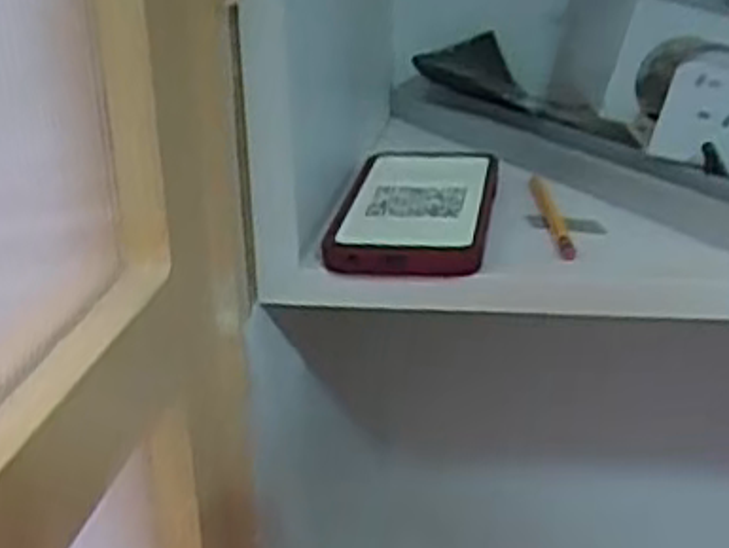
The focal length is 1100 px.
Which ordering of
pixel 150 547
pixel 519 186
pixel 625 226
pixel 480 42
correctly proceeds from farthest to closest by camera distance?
pixel 480 42 → pixel 519 186 → pixel 625 226 → pixel 150 547

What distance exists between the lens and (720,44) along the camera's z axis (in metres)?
0.711

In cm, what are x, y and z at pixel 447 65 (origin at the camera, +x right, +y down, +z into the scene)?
(6.3, -15.8, 83.5)

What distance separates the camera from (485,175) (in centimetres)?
68.3

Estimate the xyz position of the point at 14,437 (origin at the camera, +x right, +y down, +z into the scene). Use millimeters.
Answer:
(-108, 50, 341)

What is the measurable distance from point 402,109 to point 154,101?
0.422 meters

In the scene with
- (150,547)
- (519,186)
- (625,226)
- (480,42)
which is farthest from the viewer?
(480,42)

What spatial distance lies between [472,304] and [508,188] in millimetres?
143

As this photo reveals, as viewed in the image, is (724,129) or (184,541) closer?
(184,541)

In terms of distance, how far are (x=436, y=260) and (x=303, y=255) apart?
6.6cm

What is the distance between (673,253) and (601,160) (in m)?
0.108

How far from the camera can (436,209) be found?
2.015 ft

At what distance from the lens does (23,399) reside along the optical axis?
362 mm

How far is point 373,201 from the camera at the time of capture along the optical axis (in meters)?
0.610

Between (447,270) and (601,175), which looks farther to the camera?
(601,175)

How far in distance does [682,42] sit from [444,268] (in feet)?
0.939

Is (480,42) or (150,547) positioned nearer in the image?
(150,547)

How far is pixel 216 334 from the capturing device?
0.530 m

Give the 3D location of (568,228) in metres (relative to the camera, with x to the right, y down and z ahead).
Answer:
(0.112, -0.025, 0.603)

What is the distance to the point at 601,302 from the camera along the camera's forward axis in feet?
1.771

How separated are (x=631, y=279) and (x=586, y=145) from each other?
165 mm

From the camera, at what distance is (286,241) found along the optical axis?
546 mm

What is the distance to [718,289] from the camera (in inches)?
21.16
